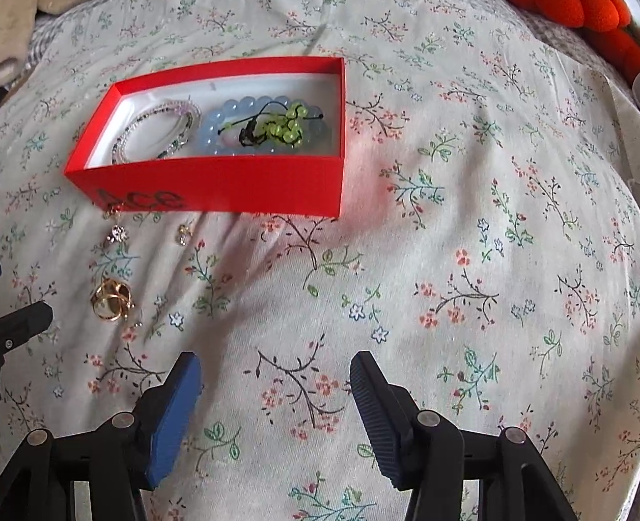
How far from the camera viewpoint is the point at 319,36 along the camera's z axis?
0.289 m

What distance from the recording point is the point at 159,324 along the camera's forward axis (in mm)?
170

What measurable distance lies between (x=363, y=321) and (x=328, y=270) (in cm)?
3.5

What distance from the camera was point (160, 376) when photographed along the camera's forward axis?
0.514 feet

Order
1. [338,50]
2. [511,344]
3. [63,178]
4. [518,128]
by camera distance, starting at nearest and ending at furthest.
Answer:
[511,344]
[63,178]
[518,128]
[338,50]

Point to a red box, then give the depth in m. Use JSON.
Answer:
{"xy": [215, 184], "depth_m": 0.168}

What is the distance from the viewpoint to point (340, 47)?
0.281 metres

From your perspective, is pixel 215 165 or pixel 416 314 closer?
pixel 215 165

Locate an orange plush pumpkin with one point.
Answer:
(578, 1)

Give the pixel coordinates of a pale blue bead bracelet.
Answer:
(226, 130)

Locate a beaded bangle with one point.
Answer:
[155,130]

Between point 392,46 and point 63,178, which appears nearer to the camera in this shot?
point 63,178

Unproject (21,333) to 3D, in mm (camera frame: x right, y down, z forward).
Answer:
(-160, 37, 108)

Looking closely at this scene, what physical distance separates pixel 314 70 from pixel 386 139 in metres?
0.074

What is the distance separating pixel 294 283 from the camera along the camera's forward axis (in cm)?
17.4

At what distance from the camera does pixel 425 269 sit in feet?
0.592

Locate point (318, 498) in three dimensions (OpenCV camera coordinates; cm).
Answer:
(0.4, 12.0, 12.6)

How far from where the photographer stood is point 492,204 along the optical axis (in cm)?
19.8

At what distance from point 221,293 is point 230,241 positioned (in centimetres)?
3.6

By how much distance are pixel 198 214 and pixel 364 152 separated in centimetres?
12.5

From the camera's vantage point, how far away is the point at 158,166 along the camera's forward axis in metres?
0.151
